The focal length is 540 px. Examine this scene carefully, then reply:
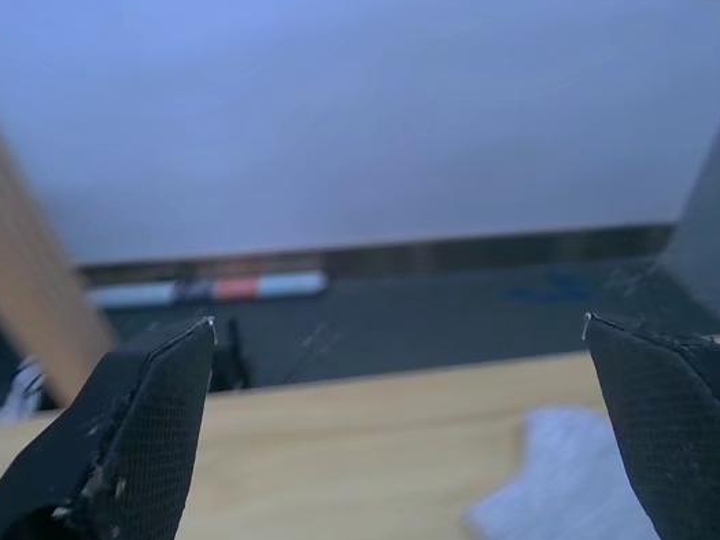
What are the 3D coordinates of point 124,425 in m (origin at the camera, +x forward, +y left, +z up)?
(0.063, 0.028, -0.018)

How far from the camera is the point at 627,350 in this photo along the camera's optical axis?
0.089 metres

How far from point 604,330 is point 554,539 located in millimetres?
159

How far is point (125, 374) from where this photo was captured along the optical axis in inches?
2.79

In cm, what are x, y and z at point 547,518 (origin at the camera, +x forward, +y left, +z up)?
(22.2, -7.8, -10.4)

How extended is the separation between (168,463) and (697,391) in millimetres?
73

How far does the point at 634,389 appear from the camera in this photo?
0.087 m

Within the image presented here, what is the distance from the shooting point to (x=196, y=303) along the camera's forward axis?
1.163m

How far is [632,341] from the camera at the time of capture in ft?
0.287

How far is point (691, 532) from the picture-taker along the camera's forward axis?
72mm

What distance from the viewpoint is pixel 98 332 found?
0.986 ft

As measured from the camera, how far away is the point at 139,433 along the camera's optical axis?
6.6 centimetres

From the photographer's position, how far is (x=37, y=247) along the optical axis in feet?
0.823

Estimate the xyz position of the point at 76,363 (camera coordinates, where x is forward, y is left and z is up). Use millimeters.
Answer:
(284, 153, -50)
